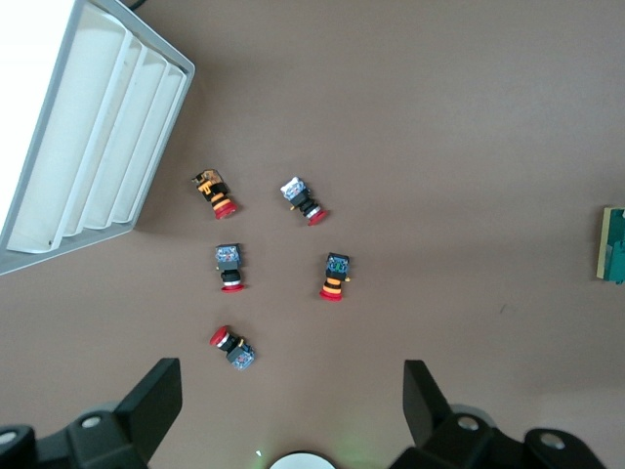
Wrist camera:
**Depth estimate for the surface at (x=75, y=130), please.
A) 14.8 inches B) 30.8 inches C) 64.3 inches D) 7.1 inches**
A

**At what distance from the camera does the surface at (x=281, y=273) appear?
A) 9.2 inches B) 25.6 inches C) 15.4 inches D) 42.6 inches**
B

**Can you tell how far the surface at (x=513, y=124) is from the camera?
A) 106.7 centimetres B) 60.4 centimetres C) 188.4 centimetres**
B

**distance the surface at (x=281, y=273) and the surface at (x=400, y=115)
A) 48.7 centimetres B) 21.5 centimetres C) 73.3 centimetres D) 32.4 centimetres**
D

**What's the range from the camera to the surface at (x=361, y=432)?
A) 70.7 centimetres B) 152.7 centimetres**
A

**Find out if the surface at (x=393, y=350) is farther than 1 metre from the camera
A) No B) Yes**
A

